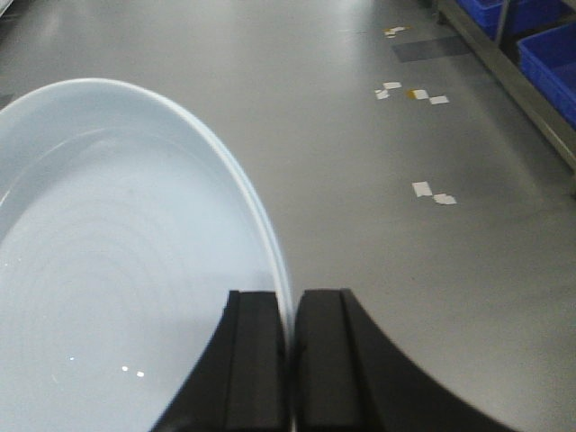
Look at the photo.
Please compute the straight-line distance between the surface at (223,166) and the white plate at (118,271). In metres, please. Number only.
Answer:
0.07
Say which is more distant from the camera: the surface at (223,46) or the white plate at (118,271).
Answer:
surface at (223,46)
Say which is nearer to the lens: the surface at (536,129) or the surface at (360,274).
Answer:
surface at (360,274)
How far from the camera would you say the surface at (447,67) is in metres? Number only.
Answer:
1.93
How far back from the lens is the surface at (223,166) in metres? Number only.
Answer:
0.14
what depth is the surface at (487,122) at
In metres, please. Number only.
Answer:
1.64
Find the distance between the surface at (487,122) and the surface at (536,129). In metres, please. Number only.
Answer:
0.16
